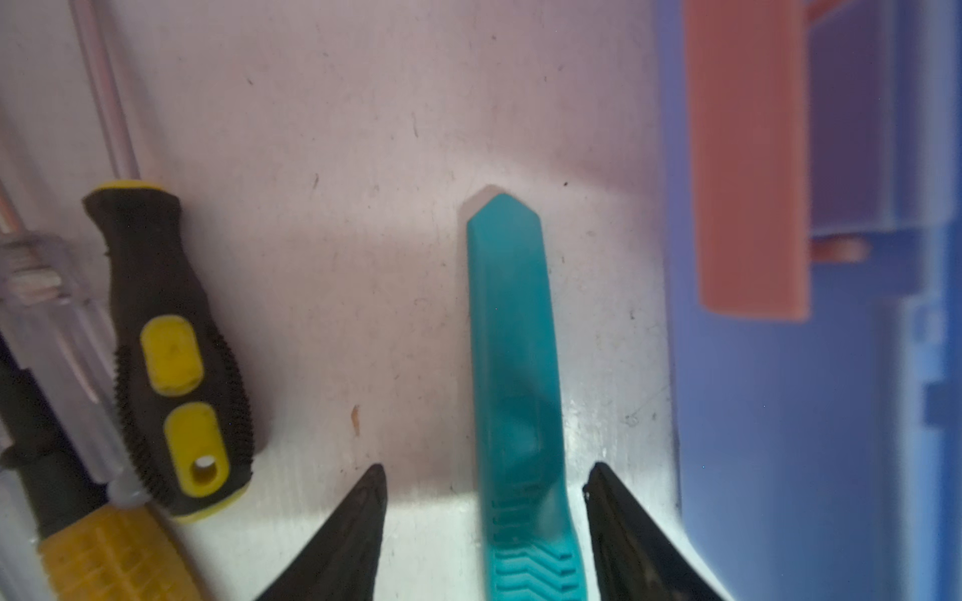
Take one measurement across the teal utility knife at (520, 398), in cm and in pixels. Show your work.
True size ≈ 2.6 cm
Opposite edges: (474, 403), (559, 395)
Size in pixels = √((559 - 474)² + (403 - 395)²) = 85 px
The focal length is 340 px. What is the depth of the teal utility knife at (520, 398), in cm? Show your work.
Distance from the camera = focal length × true size / size in pixels = 340 × 2.6 / 85 = 10.4 cm
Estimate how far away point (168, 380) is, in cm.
8.2
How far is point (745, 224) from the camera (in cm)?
4.2
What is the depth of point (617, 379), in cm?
11.8
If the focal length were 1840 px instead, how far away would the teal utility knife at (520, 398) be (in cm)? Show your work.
Distance from the camera = focal length × true size / size in pixels = 1840 × 2.6 / 85 = 56.3 cm
